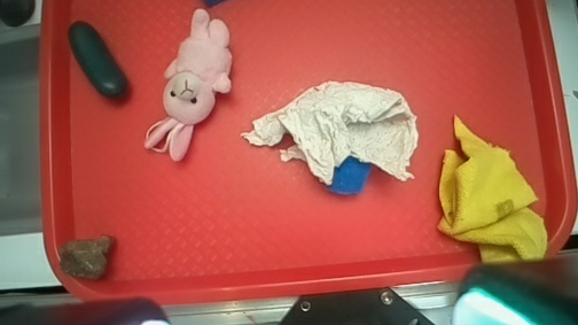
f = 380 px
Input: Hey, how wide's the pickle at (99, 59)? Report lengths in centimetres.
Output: 2.6 centimetres.
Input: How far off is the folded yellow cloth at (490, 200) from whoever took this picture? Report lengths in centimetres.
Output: 28.2 centimetres.
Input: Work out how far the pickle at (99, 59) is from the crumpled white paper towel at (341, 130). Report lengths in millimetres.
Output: 204 millimetres.
